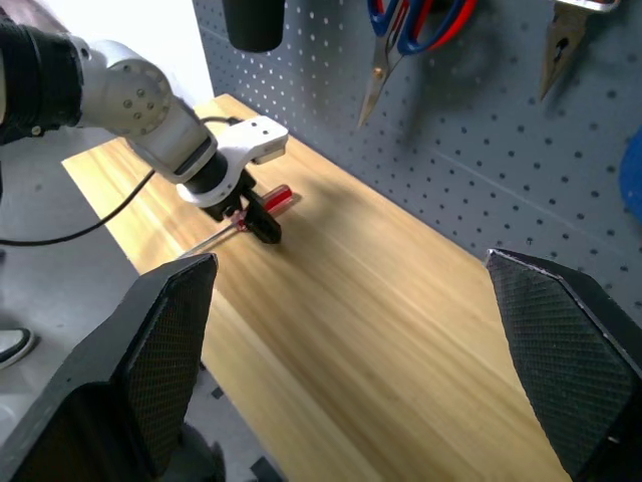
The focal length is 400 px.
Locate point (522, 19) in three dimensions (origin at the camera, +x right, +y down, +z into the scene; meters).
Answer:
(0.141, -0.151, 0.269)

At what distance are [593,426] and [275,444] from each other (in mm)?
306

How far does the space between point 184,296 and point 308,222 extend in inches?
16.18

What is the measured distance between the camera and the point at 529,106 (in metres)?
0.302

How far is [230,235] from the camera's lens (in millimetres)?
483

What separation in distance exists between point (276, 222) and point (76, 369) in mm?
403

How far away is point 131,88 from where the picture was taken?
276mm

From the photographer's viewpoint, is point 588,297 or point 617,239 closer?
point 588,297

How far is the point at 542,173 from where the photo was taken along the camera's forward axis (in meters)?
0.325

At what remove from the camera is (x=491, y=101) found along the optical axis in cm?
32.4

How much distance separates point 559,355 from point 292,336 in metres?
0.333

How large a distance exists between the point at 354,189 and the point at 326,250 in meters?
0.110

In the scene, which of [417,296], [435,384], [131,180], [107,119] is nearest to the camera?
[107,119]

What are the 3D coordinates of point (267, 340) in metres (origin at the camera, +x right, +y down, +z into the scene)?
(-0.049, 0.099, 0.389)

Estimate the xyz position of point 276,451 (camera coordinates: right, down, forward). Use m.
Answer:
(-0.033, 0.173, 0.322)

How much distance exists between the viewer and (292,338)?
39.0 cm

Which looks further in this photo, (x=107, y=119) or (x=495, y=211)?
(x=495, y=211)

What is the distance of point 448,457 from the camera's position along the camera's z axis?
1.024ft

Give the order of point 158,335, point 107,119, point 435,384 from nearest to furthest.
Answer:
point 158,335 → point 107,119 → point 435,384

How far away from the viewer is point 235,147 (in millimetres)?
385

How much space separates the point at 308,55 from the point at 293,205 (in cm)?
18.3

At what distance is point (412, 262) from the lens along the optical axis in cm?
44.0
